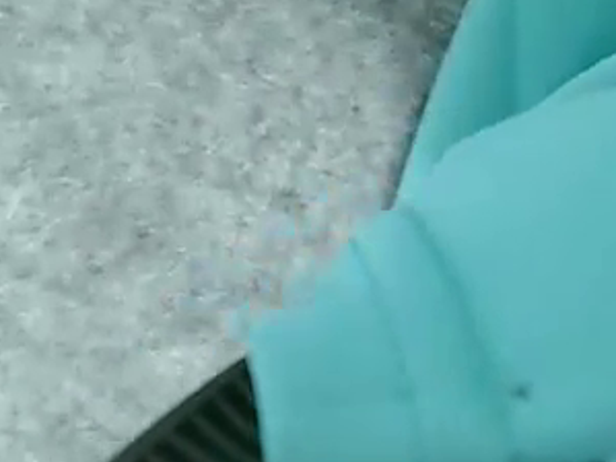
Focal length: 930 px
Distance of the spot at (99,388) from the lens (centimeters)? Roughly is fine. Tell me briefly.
Depth: 22 cm.
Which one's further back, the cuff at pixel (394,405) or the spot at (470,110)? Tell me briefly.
Looks like the spot at (470,110).
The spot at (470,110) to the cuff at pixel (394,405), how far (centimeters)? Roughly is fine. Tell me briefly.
Around 7 cm.
